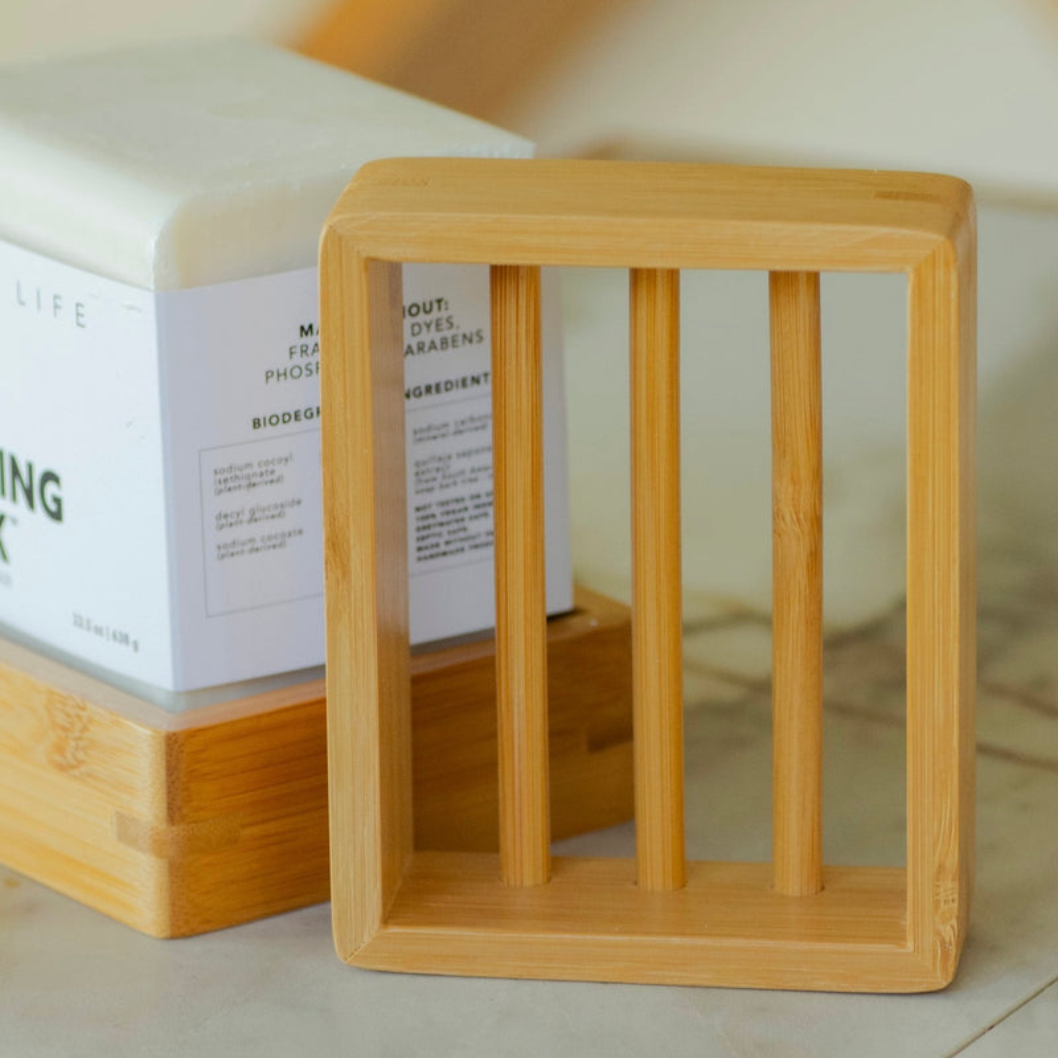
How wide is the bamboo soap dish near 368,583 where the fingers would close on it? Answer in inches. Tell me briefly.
Somewhere near 3.7 inches.

